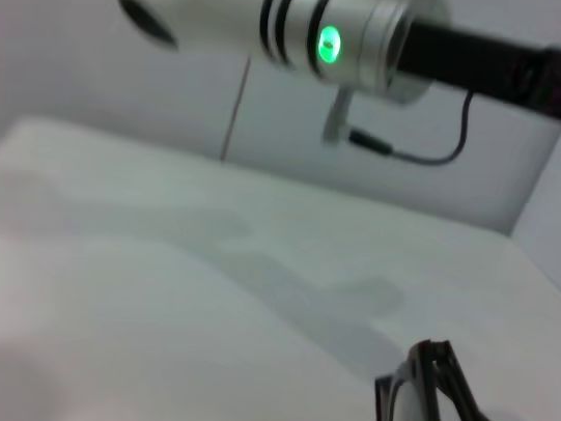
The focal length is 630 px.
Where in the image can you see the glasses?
(436,412)

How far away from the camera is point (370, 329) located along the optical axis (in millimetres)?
441

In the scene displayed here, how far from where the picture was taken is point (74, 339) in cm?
33.3

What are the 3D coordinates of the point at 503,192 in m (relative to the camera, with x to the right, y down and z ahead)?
(0.250, -0.020, 0.710)

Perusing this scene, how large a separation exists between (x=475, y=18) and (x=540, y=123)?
139mm

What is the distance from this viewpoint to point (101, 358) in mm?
328

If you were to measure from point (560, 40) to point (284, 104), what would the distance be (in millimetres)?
290

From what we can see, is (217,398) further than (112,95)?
No

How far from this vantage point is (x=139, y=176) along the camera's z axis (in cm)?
54.5

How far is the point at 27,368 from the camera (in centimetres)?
30.4

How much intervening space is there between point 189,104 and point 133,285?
0.948 feet

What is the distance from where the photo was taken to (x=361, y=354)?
410 mm

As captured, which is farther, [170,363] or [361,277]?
[361,277]

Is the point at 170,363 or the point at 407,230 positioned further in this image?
the point at 407,230

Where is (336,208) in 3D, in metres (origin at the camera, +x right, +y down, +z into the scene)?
(0.056, -0.002, 0.629)

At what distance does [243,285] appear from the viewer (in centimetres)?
43.9

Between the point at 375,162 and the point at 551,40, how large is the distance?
0.701ft

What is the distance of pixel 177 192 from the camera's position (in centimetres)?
54.1
